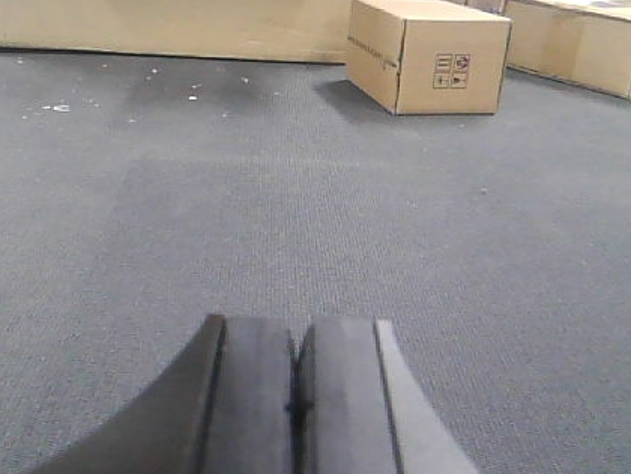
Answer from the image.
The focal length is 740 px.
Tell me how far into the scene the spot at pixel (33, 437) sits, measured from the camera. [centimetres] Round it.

29 centimetres

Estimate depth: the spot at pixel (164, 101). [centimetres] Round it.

74 centimetres

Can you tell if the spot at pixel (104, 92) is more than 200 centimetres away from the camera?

no

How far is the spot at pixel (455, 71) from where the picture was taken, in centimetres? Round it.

74 centimetres

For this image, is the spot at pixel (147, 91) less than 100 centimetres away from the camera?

yes

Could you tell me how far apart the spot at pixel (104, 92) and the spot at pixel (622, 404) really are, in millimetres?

573 millimetres

